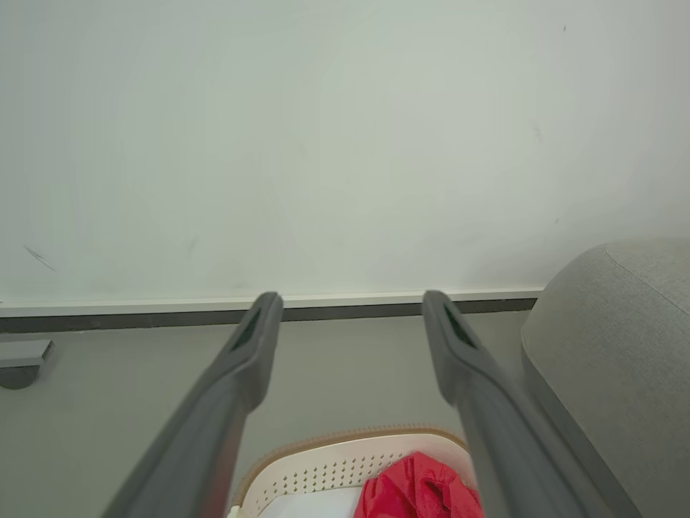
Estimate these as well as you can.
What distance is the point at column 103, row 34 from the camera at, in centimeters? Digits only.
41.9
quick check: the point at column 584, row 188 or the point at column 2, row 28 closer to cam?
point at column 2, row 28
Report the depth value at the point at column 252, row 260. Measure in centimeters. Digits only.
65.5
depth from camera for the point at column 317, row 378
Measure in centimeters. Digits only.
63.9
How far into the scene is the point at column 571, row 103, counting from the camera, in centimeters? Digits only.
59.3
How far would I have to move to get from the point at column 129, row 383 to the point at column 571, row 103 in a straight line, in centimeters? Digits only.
88.1
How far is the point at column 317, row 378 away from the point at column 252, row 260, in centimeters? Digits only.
24.3
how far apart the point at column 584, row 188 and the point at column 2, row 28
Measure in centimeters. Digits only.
95.6
